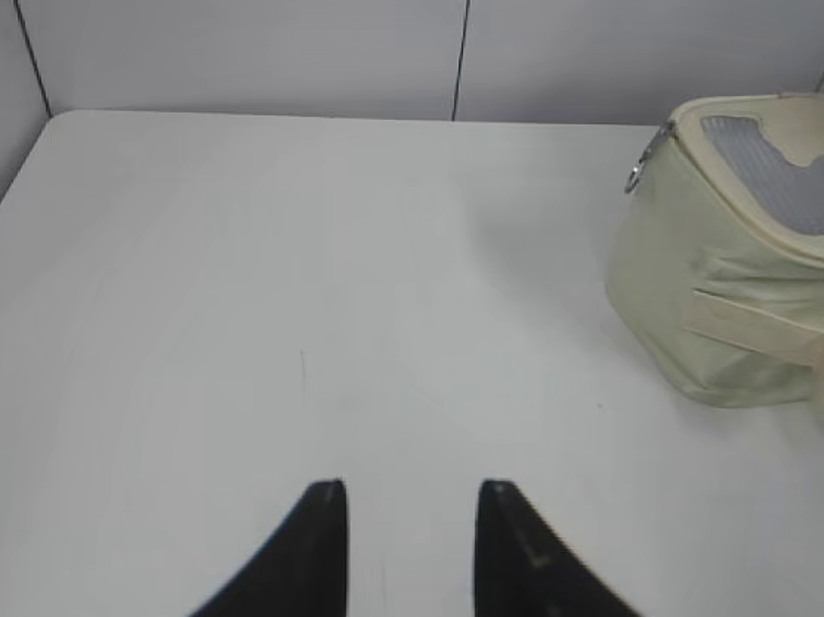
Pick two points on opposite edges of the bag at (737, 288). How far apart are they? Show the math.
Real size ≈ 20.2 cm
Endpoints: (737, 96), (737, 407)
Size in the image = 407 - 96 = 311 px
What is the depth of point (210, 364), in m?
0.47
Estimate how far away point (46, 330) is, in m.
0.48
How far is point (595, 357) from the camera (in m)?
0.49
